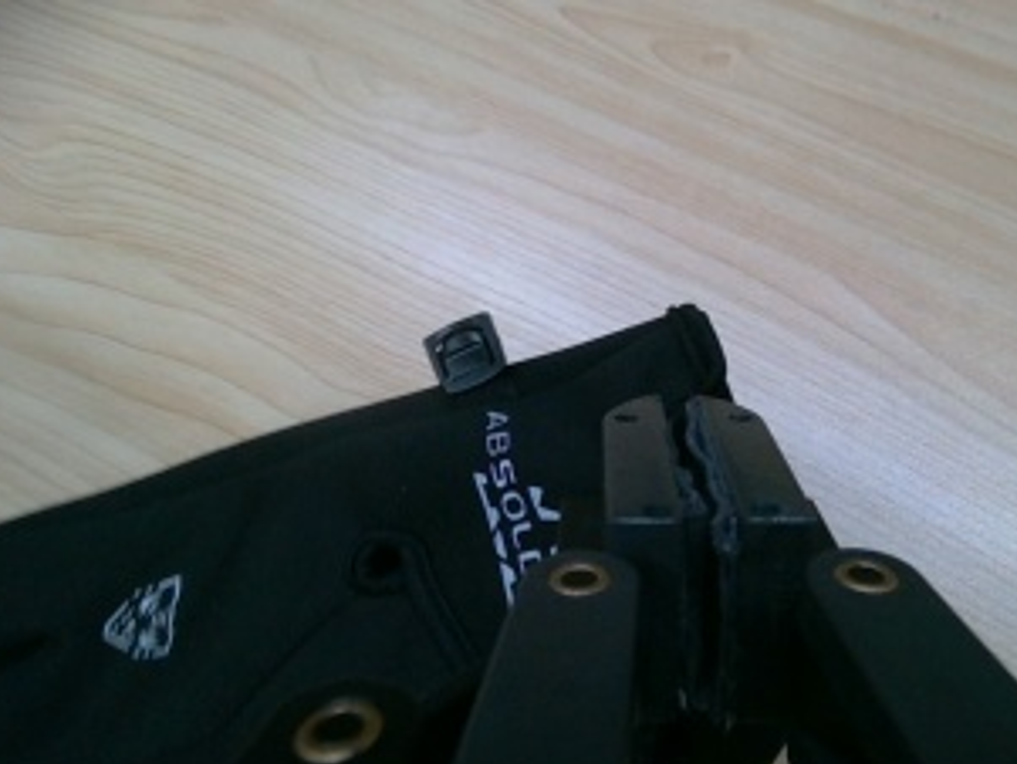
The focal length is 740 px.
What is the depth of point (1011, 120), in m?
0.236
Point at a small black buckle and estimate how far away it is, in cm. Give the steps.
Position in the image: (464, 349)
Endpoints: (433, 367), (498, 341)
Size in the image = sqrt((498 - 433)^2 + (367 - 341)^2) = 70 px
True size ≈ 2.0 cm
Distance = focal length * true size / size in the image = 740 * 2.0 / 70 = 21.1 cm
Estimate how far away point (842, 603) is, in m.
0.067
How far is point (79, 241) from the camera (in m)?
0.242
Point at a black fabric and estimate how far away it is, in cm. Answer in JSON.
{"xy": [133, 627], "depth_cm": 18.9}
